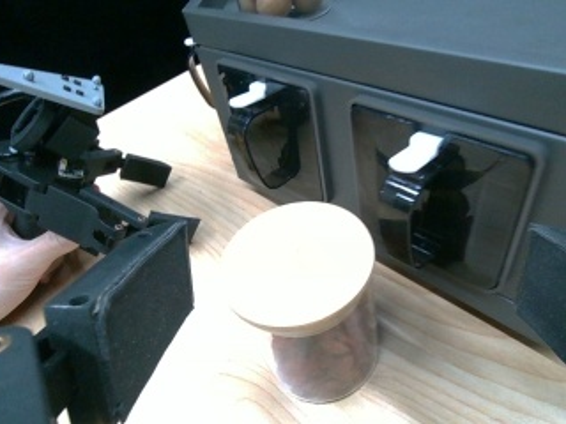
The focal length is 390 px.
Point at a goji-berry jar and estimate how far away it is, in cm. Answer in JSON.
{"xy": [298, 260], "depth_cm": 16.3}
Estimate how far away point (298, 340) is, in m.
0.155
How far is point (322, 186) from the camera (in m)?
0.230
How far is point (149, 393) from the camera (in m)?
0.220
